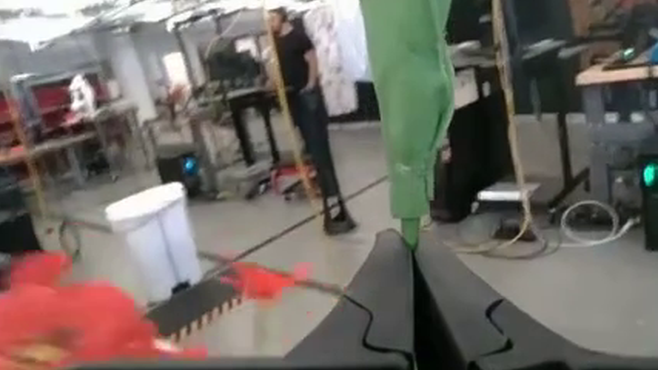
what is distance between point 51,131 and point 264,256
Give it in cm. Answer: 315.3
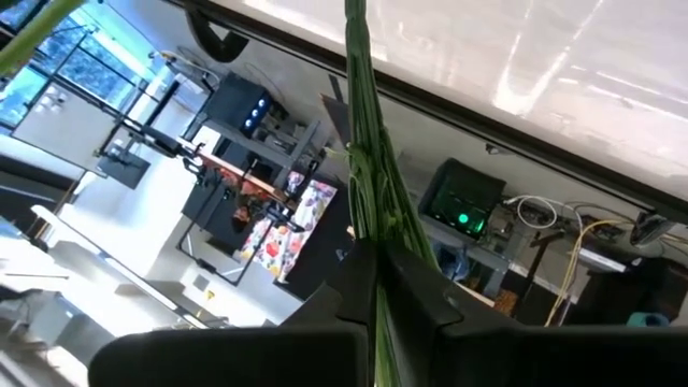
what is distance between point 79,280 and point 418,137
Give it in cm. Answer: 387.4
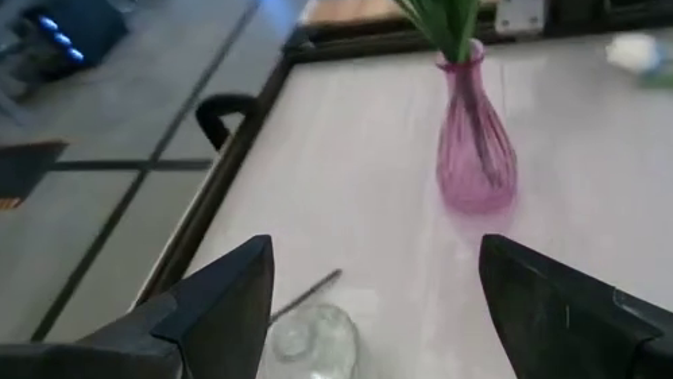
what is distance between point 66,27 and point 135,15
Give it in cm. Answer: 68.9
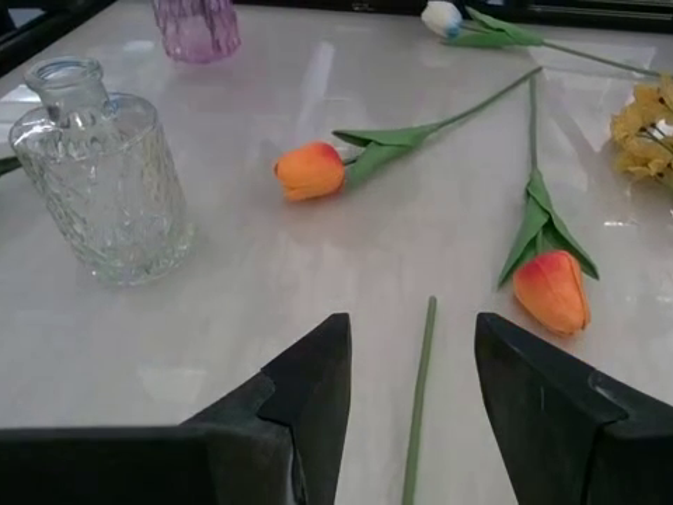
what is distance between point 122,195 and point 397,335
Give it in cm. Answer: 15.0
